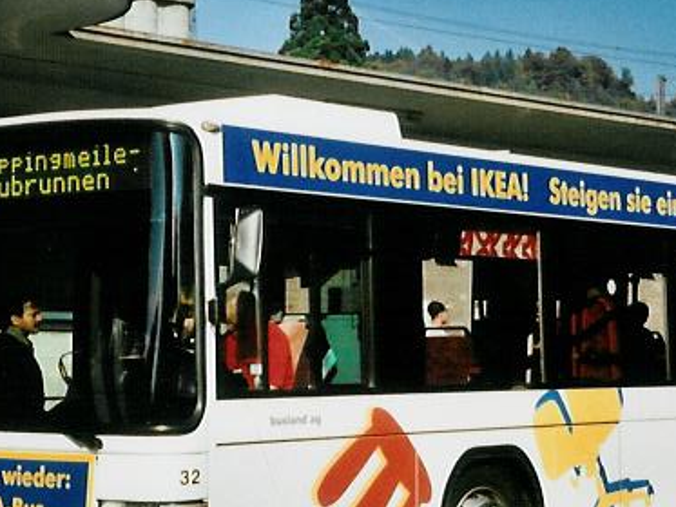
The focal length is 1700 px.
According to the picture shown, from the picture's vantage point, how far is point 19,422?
929 cm

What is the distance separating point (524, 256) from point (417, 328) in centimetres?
131

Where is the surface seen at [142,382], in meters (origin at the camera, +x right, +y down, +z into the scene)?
(-1.02, 0.67, 8.84)

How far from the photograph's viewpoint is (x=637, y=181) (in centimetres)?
1227

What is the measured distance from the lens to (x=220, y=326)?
29.1 ft

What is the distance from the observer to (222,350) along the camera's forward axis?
29.2 feet

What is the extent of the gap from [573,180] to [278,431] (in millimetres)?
3461

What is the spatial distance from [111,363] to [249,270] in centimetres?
98

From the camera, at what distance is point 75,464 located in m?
8.95

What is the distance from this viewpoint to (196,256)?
8.81 meters

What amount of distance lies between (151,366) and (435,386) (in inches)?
86.7

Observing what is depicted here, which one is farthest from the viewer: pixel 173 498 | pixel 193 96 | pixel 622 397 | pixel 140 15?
pixel 140 15

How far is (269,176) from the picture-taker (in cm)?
938

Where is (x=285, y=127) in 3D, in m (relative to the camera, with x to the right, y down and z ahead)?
(-0.30, -0.71, 9.60)

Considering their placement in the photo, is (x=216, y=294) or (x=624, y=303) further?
(x=624, y=303)

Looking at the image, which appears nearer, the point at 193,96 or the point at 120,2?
the point at 120,2

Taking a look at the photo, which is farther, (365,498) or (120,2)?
(120,2)

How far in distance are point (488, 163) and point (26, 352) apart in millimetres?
3293

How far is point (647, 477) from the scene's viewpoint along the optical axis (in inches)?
469

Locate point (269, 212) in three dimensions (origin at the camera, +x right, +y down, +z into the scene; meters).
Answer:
(-0.38, -0.23, 9.40)

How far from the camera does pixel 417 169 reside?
1050 centimetres

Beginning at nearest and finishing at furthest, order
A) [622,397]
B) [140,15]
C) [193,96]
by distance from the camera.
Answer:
[622,397] < [193,96] < [140,15]

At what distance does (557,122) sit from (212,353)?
35.4 feet
